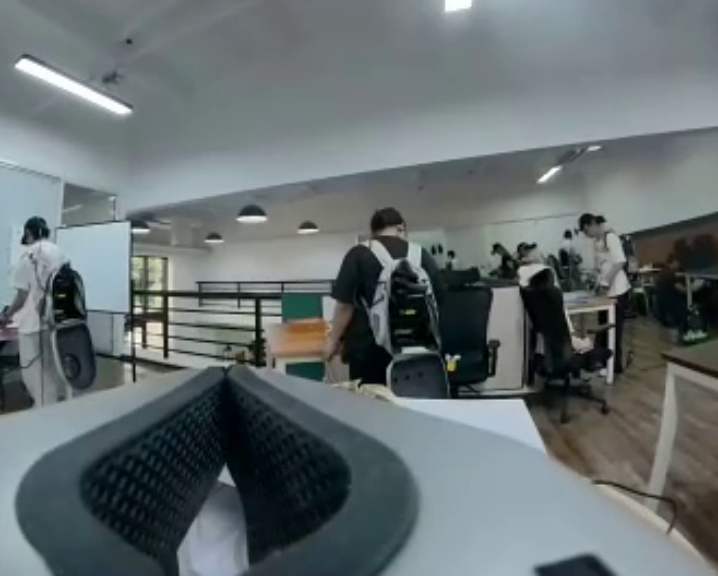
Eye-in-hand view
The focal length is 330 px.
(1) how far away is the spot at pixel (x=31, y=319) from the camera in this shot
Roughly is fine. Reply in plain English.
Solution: From the lens, the spot at pixel (x=31, y=319) is about 158 cm away.
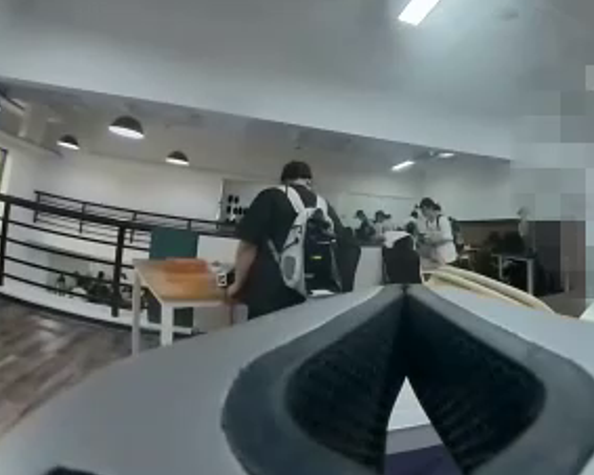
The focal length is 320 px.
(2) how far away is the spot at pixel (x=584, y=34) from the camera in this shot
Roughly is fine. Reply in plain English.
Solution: From the lens, the spot at pixel (x=584, y=34) is about 211 cm away.
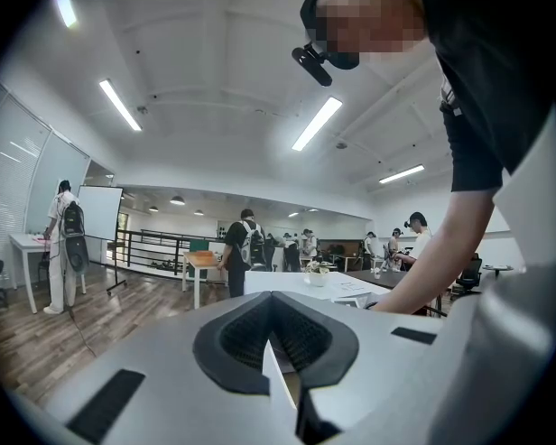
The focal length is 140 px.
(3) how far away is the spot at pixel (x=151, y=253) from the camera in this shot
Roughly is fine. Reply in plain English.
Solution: From the lens, the spot at pixel (x=151, y=253) is about 345 cm away.
